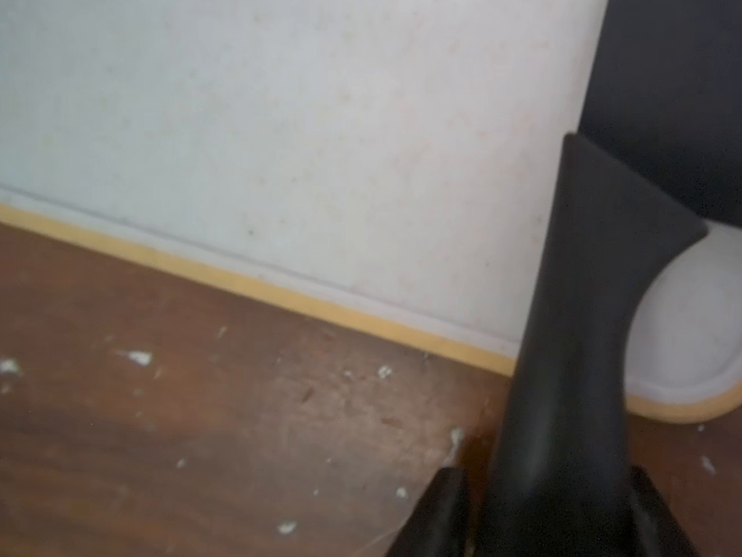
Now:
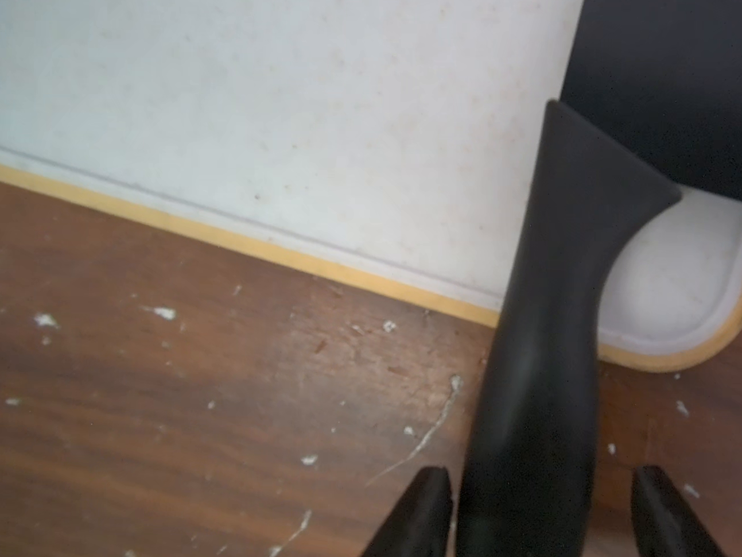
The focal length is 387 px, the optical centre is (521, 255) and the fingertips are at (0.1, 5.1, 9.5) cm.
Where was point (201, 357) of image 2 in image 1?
[174, 407]
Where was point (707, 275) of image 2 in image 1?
[731, 315]
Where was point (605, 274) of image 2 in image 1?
[632, 311]
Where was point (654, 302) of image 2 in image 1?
[674, 345]
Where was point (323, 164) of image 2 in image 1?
[322, 198]
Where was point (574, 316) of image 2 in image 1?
[599, 355]
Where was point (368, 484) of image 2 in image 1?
out of view
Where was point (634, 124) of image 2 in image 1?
[653, 158]
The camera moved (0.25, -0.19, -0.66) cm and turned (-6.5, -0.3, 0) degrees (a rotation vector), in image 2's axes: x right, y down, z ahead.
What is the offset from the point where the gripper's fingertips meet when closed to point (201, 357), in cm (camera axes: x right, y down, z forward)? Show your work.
In image 1: (174, 407)
Lens distortion: small, but non-square pixels can throw off triangulation
Depth by eye ~ 11.0 cm
Right of the camera ~ -9.2 cm
Down from the camera ~ 2.7 cm
From the fingertips = (right, down, depth) - fingertips = (-9.2, 2.7, 11.0) - (0.1, 5.1, 9.5) = (-9.3, -2.4, 1.5) cm
If I closed now, would that point be between the fingertips? no
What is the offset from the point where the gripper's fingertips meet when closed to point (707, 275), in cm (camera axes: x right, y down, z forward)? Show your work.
In image 1: (731, 315)
Lens distortion: small
With the camera's turn undone = (731, 315) rotated by (6.5, 0.3, 0) degrees = (731, 271)
Shift in x = 731 - 707 = 24 px
Pixels from centre = 731 - 521 = 210 px
Depth = (focal length * move right - pixels from centre * move ahead) / shift = (387 * 0.25 - 210 * (-0.66)) / 24 = (96.75 - (-138.6)) / 24 = 235.35 / 24 = 9.8 cm
Right of the camera = (x - centre x) * depth / focal length = (707 - 521) * 9.8 / 387 = 4.7 cm
Down from the camera = (y - centre y) * depth / focal length = (275 - 255) * 9.8 / 387 = 0.5 cm
From the fingertips = (right, down, depth) - fingertips = (4.7, 0.5, 9.8) - (0.1, 5.1, 9.5) = (4.6, -4.6, 0.3) cm
If I closed now, would that point be between the fingertips? no
